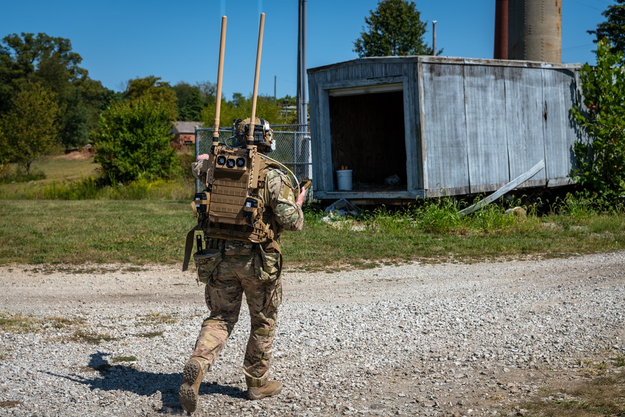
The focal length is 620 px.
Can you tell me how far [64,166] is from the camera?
49750mm

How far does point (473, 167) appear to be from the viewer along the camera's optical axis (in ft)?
42.4

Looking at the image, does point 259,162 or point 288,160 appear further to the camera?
point 288,160

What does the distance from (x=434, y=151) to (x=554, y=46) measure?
8.35 metres

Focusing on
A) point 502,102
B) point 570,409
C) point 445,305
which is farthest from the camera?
point 502,102

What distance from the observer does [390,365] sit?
4.93m

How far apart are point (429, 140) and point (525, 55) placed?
26.1 feet

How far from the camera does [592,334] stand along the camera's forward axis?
18.3ft

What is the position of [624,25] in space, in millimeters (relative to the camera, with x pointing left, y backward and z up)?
(-17576, -34812, 10331)

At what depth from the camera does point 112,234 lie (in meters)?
11.4

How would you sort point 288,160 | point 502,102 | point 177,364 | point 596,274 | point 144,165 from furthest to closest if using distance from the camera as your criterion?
point 144,165 → point 288,160 → point 502,102 → point 596,274 → point 177,364

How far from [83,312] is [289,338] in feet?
7.55

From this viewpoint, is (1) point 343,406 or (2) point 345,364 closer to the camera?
(1) point 343,406

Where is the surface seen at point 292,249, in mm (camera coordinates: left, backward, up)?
(325, -9883, -661)

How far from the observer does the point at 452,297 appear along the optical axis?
700cm

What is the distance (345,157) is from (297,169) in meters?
1.79

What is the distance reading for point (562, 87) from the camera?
14.6 m

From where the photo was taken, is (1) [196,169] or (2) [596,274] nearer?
(1) [196,169]

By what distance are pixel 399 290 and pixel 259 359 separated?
3.57 metres

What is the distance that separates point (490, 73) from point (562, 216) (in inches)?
135

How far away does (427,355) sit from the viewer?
5125 mm

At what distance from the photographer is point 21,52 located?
66750 mm

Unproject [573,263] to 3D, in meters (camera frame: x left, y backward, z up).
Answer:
(-3.76, -8.90, -0.79)
